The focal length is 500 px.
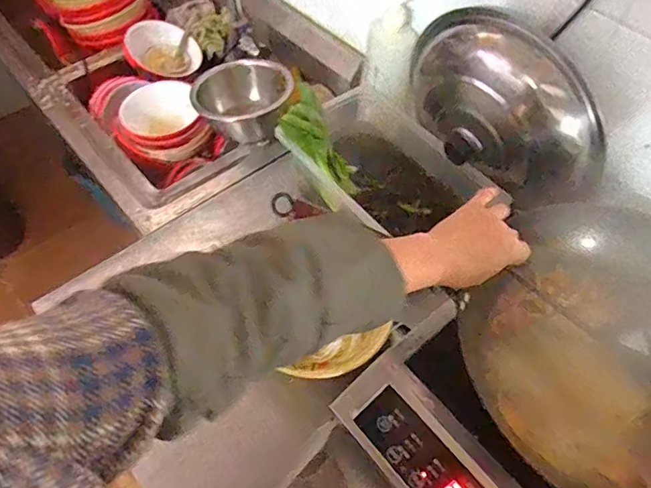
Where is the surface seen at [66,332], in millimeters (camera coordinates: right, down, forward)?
(-135, 46, 260)

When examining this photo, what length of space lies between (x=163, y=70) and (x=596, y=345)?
102.0 centimetres

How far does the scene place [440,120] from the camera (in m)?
0.757

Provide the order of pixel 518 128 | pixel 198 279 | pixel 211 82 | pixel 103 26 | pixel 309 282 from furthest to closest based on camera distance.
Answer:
1. pixel 103 26
2. pixel 211 82
3. pixel 518 128
4. pixel 309 282
5. pixel 198 279

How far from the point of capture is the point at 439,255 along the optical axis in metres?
0.474

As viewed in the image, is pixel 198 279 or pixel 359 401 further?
pixel 359 401

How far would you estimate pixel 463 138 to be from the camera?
2.449ft

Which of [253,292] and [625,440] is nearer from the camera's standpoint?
[253,292]

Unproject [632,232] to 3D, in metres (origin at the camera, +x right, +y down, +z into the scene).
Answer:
(0.374, -0.013, 0.608)

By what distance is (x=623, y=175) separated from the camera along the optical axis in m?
0.652

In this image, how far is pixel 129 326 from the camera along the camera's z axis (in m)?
0.278

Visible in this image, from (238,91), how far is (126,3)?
1.478 ft

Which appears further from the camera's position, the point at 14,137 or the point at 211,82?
the point at 14,137

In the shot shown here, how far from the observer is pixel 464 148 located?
0.750 m

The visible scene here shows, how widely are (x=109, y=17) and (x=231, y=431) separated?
1.049m

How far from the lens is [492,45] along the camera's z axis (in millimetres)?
707

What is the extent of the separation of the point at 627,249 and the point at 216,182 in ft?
2.142

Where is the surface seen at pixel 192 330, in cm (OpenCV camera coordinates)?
(-8.3, 5.4, 31.4)

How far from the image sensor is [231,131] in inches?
38.26

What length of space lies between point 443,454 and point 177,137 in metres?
0.752

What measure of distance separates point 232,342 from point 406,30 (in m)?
0.674

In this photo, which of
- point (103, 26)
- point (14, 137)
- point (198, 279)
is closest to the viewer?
point (198, 279)

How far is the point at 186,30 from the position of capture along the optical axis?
1.180m
